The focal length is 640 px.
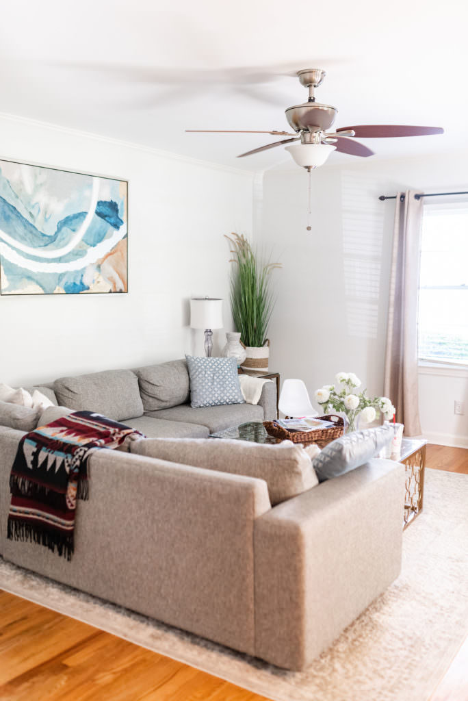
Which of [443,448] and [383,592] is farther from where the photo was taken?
[443,448]

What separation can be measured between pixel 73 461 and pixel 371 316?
3.94 meters

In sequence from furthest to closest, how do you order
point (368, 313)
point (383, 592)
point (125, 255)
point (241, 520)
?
1. point (368, 313)
2. point (125, 255)
3. point (383, 592)
4. point (241, 520)

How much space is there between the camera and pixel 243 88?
12.0 feet

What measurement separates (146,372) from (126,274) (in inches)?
32.4

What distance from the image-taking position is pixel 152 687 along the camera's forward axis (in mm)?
2248

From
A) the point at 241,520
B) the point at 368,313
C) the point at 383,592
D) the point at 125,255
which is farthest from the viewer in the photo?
the point at 368,313

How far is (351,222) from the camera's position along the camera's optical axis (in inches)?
239

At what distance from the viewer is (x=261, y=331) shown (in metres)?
6.39

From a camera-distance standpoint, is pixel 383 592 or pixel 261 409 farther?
pixel 261 409

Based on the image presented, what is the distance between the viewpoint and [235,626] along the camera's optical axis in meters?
2.34

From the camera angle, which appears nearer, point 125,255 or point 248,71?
point 248,71

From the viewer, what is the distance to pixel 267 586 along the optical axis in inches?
88.9

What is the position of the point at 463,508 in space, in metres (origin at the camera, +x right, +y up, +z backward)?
(1.45, -1.00, -4.07)

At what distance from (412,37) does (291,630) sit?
2.53 meters

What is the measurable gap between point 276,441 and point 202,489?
143 centimetres

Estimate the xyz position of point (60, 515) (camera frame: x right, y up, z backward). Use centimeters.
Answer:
(-74, -71, -275)

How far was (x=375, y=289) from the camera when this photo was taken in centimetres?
598

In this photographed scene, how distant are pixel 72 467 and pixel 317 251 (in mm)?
4154

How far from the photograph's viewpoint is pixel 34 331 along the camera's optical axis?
450 cm

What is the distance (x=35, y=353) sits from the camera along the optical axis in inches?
177

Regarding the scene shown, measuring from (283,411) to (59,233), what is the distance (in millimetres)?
2114

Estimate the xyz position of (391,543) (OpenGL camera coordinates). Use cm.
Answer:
(69, -85, -283)
